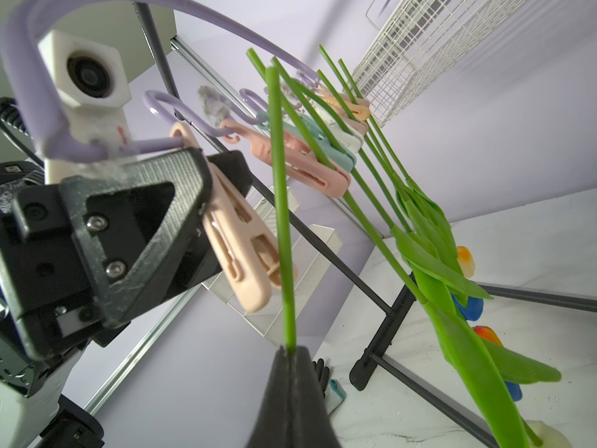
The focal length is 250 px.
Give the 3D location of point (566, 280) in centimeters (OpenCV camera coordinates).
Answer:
(36.6, 7.1, 35.8)

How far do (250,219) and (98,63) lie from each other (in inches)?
5.10

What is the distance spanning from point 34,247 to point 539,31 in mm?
554

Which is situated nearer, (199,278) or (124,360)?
(199,278)

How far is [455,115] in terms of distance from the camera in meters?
0.480

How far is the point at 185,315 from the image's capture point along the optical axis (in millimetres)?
696

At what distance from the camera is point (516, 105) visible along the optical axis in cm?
41.3

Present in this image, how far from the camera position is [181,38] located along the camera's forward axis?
793 mm

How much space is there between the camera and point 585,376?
28.6 cm

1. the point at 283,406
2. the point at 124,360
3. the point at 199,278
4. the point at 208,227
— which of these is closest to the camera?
the point at 283,406

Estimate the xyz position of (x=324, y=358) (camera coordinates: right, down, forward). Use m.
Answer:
(0.069, 0.339, 0.693)

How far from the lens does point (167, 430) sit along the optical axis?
2.088ft

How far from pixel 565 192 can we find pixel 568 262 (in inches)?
6.38

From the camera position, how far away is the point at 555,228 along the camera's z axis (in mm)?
418

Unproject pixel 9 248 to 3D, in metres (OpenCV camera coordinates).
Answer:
(-0.118, 0.009, 0.098)

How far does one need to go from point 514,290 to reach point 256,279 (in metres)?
0.476

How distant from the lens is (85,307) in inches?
4.39

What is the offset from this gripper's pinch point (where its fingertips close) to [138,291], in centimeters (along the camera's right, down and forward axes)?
(-6.2, -2.3, 0.4)

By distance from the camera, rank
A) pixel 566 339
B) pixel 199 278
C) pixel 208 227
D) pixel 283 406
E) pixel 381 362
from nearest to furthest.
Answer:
1. pixel 283 406
2. pixel 208 227
3. pixel 199 278
4. pixel 566 339
5. pixel 381 362

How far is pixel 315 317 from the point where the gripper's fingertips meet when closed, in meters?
0.751

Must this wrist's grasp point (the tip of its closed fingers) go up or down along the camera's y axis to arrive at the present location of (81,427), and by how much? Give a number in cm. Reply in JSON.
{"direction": "down", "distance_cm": 21.2}

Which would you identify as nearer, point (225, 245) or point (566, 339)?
point (225, 245)

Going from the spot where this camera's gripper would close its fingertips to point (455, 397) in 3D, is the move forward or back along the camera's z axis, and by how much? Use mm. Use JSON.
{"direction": "forward", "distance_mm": 277}

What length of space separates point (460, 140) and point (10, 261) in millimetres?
623

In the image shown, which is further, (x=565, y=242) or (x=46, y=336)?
(x=565, y=242)

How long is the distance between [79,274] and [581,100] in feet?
1.934

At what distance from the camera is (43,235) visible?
10.3 cm
